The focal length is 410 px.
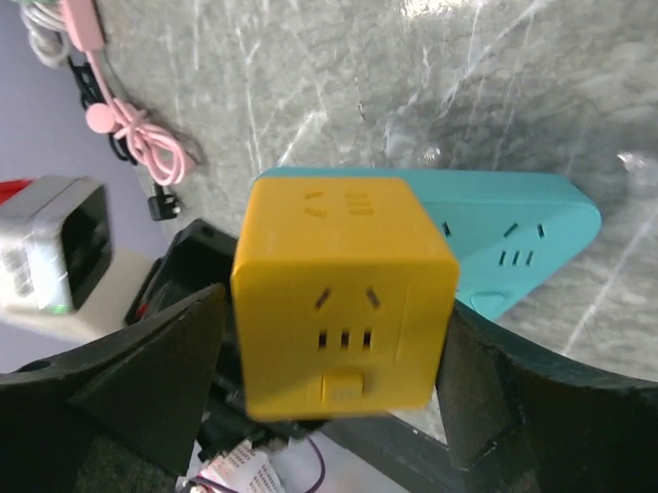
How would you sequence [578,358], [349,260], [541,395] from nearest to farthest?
[541,395] < [349,260] < [578,358]

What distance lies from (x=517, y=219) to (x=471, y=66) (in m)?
0.085

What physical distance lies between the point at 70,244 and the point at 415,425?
355 millimetres

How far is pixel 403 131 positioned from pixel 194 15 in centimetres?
22.4

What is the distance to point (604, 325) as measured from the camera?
213mm

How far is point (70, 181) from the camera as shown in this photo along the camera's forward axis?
0.160m

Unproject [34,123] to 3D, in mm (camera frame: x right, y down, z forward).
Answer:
(-433, -173, 573)

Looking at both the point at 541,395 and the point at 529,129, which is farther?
the point at 529,129

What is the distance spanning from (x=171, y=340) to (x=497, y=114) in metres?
0.181

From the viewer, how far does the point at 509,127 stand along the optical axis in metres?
0.200

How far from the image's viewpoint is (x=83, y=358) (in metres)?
0.080

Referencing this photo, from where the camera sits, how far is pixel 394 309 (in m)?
0.110

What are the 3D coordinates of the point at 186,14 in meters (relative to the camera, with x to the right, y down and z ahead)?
(-0.130, -0.199, 0.347)

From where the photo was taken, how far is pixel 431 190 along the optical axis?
0.553ft

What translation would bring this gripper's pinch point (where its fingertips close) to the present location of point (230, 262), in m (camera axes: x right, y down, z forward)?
(-0.049, -0.009, 0.057)

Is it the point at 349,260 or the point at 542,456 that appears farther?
the point at 349,260

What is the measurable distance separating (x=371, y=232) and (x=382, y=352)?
0.035m

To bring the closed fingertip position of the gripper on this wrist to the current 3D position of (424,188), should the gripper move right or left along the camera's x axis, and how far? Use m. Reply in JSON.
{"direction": "right", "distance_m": 0.042}

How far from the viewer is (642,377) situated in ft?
0.695

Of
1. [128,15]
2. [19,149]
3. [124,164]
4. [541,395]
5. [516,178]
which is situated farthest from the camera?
[124,164]

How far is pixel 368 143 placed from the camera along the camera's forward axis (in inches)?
10.65

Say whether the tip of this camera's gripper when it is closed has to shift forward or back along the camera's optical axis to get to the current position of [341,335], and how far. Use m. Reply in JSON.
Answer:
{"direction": "back", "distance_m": 0.036}

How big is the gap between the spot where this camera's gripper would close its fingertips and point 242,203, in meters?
0.308

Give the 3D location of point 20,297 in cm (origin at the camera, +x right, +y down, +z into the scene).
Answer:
(-11.5, 1.9, 14.6)

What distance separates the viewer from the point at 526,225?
0.554ft

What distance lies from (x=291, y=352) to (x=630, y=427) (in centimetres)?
8.3

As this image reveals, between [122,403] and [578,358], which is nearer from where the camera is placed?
[122,403]
